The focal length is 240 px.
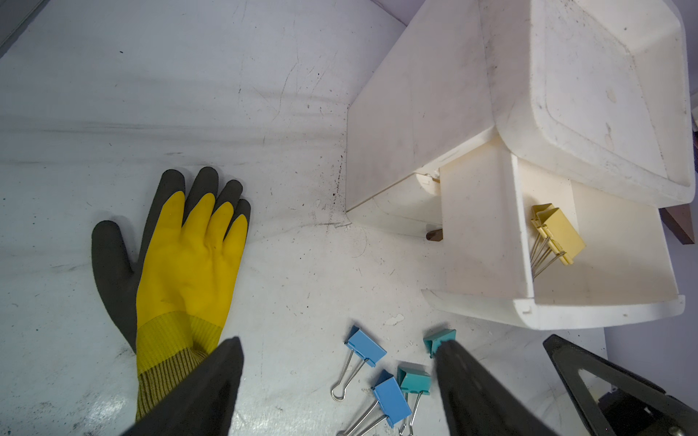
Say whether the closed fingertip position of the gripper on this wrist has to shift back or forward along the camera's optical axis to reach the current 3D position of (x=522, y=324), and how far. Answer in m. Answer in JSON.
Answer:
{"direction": "forward", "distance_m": 0.049}

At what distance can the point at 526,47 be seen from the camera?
148 mm

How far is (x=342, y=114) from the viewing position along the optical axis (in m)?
0.400

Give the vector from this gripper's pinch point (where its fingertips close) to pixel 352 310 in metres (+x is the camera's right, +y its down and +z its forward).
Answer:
(0.011, 0.071, 0.239)

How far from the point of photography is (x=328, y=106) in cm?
39.2

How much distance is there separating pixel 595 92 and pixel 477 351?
37.0 centimetres

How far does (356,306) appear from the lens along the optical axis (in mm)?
338

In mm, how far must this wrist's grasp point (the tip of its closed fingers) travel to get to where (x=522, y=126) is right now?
158

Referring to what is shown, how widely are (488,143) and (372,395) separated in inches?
12.27

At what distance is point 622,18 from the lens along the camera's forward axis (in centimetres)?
25.2

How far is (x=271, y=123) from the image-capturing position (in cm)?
34.5

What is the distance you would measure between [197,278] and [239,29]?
331 millimetres

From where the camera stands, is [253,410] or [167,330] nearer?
[167,330]

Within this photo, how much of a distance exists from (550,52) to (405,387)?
0.371 m

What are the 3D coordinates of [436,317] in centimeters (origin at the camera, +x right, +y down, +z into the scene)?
(14.7, 15.2, 38.9)

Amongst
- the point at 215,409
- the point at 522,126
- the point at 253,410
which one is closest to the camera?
the point at 215,409

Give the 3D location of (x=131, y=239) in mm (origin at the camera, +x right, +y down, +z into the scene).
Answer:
(-221, 24, 253)

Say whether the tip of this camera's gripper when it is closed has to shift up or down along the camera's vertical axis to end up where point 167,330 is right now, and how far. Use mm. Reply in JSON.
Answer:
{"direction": "down", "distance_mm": 47}

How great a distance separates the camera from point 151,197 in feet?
0.882

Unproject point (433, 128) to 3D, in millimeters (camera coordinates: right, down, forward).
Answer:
(77, -70, 211)

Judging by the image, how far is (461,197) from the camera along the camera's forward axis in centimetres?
19.9

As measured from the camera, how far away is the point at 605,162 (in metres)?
0.171

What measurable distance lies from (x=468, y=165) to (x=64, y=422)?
15.47 inches

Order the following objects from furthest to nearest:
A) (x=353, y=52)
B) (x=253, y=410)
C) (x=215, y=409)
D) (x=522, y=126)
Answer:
(x=353, y=52) → (x=253, y=410) → (x=522, y=126) → (x=215, y=409)

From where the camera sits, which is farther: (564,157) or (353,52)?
(353,52)

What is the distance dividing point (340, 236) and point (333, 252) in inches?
0.97

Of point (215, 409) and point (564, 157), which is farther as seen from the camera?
point (564, 157)
